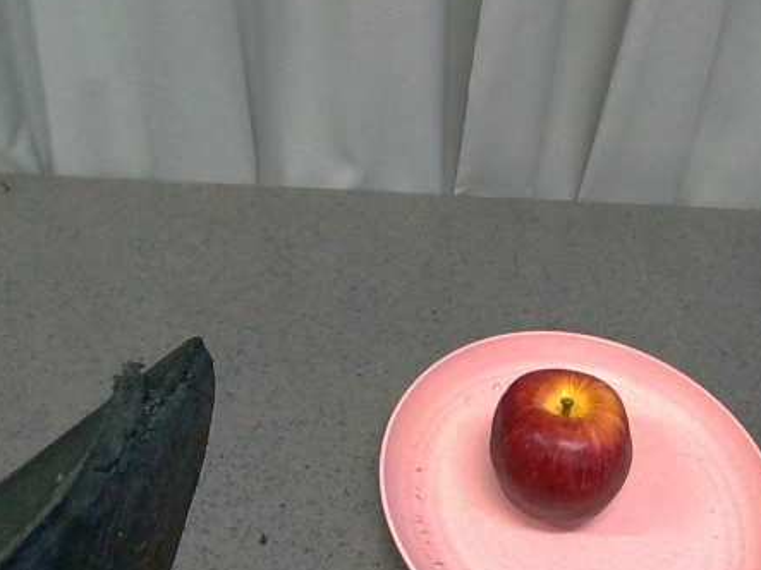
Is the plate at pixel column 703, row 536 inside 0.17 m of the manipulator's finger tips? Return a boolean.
False
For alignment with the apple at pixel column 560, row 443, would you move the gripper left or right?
Right
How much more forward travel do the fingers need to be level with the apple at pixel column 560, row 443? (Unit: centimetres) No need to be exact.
Around 17 cm
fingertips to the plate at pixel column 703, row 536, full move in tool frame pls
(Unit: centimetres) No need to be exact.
Right by 14 cm, down by 27 cm, forward by 17 cm
